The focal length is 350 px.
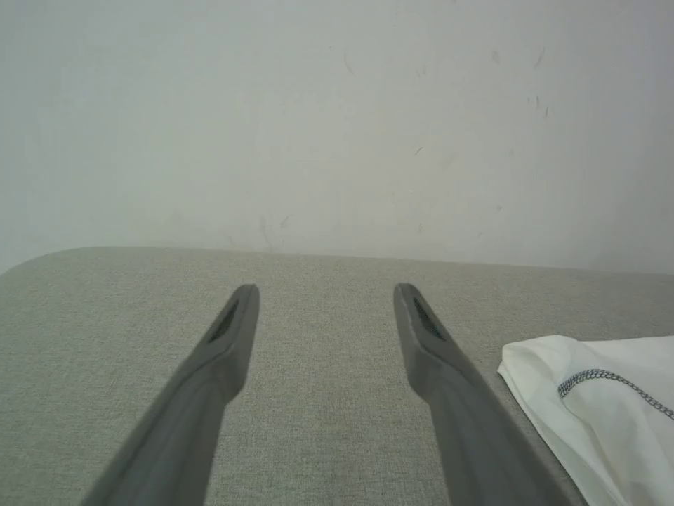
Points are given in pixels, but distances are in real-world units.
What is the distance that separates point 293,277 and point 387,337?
13.8cm

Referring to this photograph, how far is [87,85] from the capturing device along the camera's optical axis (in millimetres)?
465

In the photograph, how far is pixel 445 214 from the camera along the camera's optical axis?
577 mm

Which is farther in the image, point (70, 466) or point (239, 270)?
point (239, 270)

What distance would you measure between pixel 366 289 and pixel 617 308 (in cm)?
27.8

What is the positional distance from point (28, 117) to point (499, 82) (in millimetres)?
678

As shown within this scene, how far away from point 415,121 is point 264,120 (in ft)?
0.722

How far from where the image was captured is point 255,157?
1.713 ft

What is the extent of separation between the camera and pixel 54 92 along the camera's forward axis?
0.467 m

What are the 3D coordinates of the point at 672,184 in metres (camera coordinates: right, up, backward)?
(0.569, 0.116, -0.560)

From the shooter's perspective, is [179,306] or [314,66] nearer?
[179,306]

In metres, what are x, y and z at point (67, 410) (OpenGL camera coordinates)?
(-0.172, -0.100, -0.219)

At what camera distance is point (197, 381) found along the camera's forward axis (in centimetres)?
7.2

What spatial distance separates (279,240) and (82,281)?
0.954 feet

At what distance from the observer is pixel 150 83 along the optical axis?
0.467 meters

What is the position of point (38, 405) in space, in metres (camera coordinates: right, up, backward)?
(-0.193, -0.099, -0.220)

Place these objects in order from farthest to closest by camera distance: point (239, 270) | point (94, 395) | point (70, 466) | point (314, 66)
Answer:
point (314, 66), point (239, 270), point (94, 395), point (70, 466)

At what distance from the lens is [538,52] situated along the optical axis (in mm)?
458

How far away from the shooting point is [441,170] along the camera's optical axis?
21.24 inches

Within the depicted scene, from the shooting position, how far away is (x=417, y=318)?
0.087 meters

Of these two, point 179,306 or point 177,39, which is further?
point 177,39

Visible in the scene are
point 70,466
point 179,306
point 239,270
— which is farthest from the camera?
point 239,270

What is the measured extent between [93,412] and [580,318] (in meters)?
0.422
